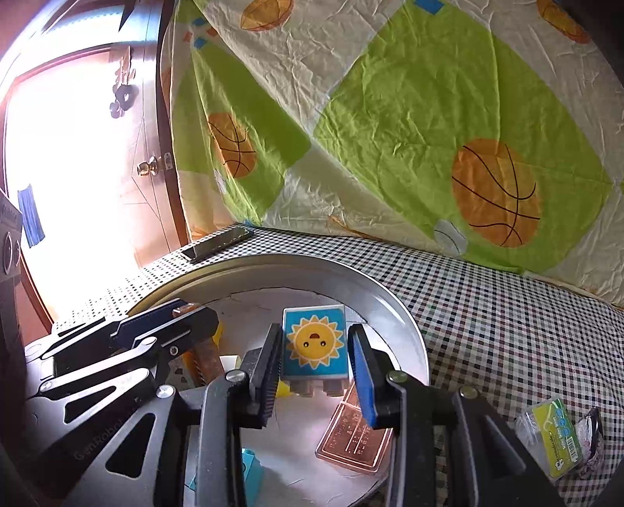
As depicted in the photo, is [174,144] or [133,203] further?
[133,203]

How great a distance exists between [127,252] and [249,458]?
1547 millimetres

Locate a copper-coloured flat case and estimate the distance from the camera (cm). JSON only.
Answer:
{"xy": [353, 437], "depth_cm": 12.7}

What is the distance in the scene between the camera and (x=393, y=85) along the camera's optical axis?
257 millimetres

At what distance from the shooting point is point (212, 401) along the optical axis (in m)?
0.06

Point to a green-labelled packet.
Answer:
(554, 437)

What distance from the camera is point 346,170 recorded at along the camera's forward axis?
0.38m

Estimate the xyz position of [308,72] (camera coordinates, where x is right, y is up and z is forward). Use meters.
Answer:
(-0.011, 0.328, 0.303)

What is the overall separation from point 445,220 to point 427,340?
0.678 ft

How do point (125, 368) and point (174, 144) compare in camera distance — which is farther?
point (174, 144)

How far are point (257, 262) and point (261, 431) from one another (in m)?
0.19

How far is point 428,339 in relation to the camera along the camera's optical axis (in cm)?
22.6

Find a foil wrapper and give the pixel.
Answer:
(591,429)

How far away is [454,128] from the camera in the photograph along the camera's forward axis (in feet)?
0.81

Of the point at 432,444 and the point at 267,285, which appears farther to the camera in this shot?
the point at 267,285

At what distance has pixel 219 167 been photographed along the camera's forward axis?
50.3 centimetres

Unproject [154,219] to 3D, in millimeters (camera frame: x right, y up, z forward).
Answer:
(-600, 183, 741)

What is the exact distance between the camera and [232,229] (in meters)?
0.55

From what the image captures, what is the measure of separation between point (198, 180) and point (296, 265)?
1.597 ft

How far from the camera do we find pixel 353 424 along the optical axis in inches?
5.32
